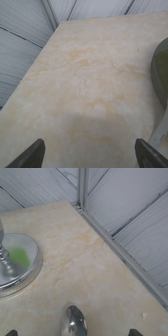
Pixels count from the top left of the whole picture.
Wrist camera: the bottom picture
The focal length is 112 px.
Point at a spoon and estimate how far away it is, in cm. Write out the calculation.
Location: (74, 327)
Endpoints: (61, 333), (87, 333)
Size in pixels = 87 - 61 = 26 px
Actual size: about 3.5 cm
Distance from the camera = focal length * actual size / size in pixels = 112 * 3.5 / 26 = 15.1 cm
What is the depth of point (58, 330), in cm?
16.2
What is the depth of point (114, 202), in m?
0.326
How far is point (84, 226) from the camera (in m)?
0.315
